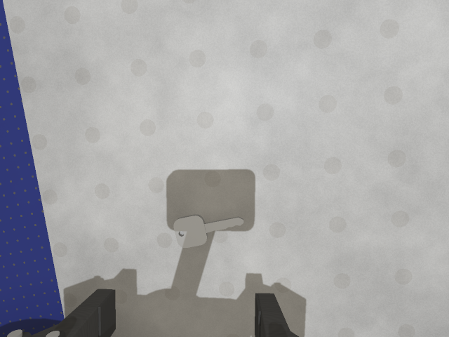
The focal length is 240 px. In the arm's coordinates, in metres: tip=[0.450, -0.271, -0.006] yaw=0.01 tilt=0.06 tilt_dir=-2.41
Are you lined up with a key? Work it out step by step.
Key: at (200, 229)
Where the gripper would land: (199, 268)
Offset right in the image ≈ 0.001 m
Offset up in the image ≈ 0.031 m
Image right, in the arm's axes = (cos(yaw), sin(yaw)) = (cos(0.01), sin(0.01)) = (1.000, 0.010)
Image up, in the arm's axes = (-sin(yaw), cos(yaw)) = (-0.010, 1.000)
Move = offset right × image right + offset up × image up = 0.001 × (1.000, 0.010) + 0.031 × (-0.010, 1.000) = (0.001, 0.031) m
Target = tip + move = (0.450, -0.271) + (0.001, 0.031) = (0.451, -0.240) m
Distance to move = √(0.001² + 0.031²) = 0.031 m
Lined up (within 0.02 m)? 0.031 ≥ 0.02, so no
